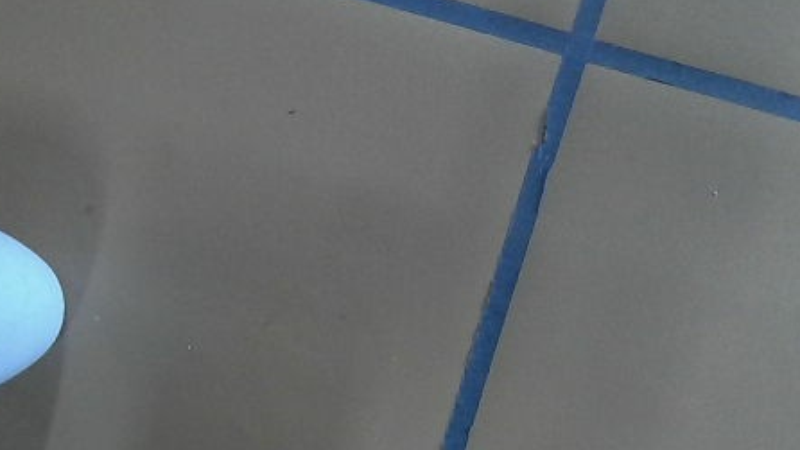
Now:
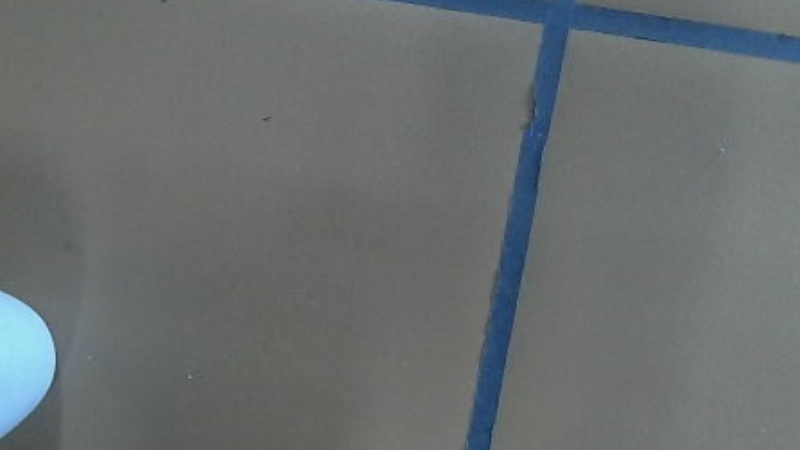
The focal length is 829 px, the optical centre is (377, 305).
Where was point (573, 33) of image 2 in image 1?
[588, 67]
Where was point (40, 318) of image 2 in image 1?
[54, 274]
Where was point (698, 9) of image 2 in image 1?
[709, 59]
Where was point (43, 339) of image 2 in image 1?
[55, 294]
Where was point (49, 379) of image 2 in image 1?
[56, 332]
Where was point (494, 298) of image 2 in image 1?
[486, 306]
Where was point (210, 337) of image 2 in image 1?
[213, 312]
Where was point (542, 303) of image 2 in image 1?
[531, 317]
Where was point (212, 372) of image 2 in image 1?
[211, 344]
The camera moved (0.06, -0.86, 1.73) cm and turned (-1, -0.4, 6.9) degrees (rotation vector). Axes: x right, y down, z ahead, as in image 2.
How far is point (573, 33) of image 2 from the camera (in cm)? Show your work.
Match in image 1: (588, 67)
Lens distortion: small
Without the rotation = (588, 67) rotated by (1, 0.4, -6.9) degrees = (564, 27)
Shift in x = 564 − 573 = -9 px, too small to triangulate
Depth ≈ 32.7 cm
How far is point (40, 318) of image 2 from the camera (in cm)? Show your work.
Match in image 1: (54, 274)
Lens distortion: small
Without the rotation = (54, 274) rotated by (1, 0.4, -6.9) degrees = (58, 298)
Shift in y = 298 − 318 = -20 px
Pixels from centre = 298 − 305 = -7 px
Depth = (focal length × move down − pixels from centre × move ahead) / shift = (829 × (-0.86) − (-7) × 1.73) / (-20) = (-712.94 − (-12.11)) / (-20) = -700.83 / (-20) = 35.0 cm
